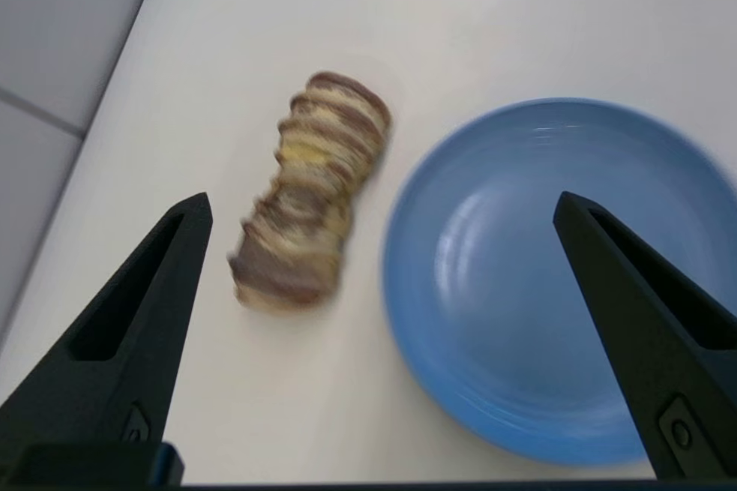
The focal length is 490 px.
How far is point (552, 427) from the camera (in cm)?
26.2
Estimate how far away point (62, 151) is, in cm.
35.7
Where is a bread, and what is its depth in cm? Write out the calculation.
Location: (334, 130)
Opposite edges: (269, 311), (354, 80)
Apparent span = √((354 - 269)² + (311 - 80)²) = 246 px
Physical span ≈ 15.3 cm
Depth = focal length · physical span / apparent span = 490 · 15.3 / 246 = 30.5 cm
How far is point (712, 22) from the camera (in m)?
0.301
